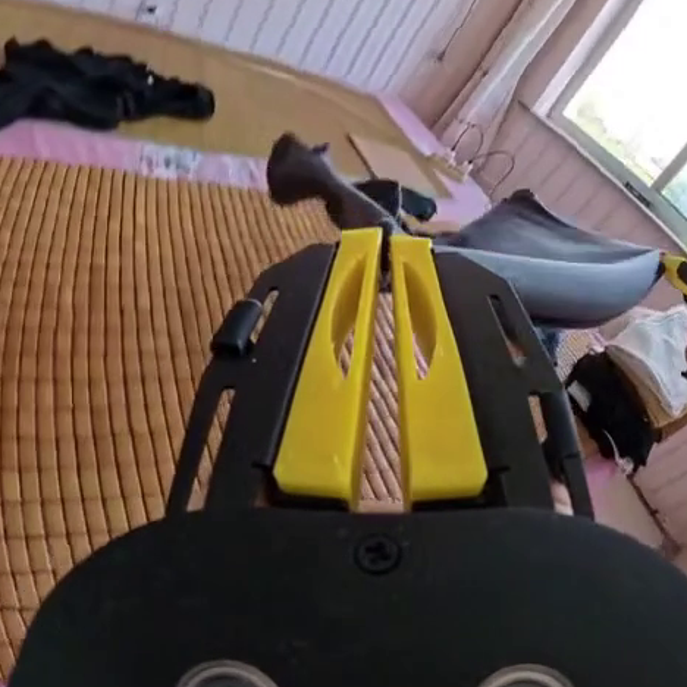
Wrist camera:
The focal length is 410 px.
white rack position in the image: White rack not found.
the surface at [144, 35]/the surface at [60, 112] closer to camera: The surface at [60, 112].
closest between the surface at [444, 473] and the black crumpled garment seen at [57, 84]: The surface at [444, 473].
